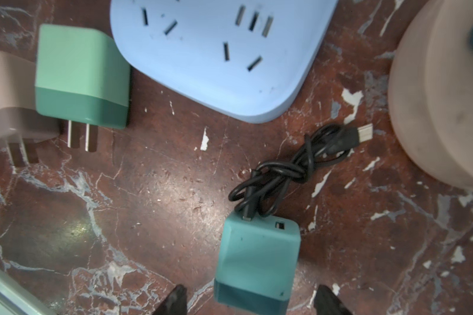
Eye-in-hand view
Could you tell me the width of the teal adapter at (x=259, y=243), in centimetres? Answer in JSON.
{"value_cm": 3.9}
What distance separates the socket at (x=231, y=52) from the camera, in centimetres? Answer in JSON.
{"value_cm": 8.7}
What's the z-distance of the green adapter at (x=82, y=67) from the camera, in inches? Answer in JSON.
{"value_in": 4.1}
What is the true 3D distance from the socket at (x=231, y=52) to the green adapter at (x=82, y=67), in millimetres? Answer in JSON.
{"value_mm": 81}
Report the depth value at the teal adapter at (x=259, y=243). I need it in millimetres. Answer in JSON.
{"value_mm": 100}
